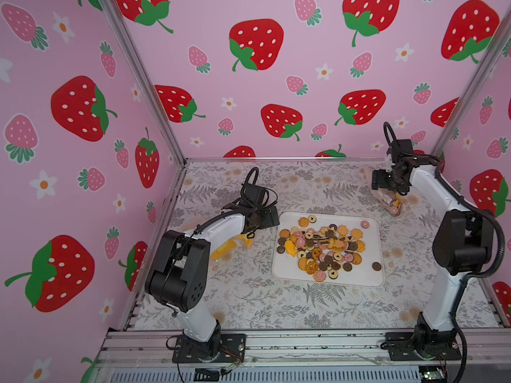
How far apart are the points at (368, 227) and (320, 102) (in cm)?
53.0
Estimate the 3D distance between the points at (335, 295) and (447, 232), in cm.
45.3
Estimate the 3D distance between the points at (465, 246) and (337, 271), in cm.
43.7
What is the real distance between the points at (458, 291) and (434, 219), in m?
0.502
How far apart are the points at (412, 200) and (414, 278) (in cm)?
33.9
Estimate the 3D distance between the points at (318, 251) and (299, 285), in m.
0.135
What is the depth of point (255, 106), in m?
1.070
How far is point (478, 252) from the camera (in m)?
0.538
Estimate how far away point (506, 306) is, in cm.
84.6
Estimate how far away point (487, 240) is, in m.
0.533
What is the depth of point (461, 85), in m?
0.999
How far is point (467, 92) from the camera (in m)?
0.991
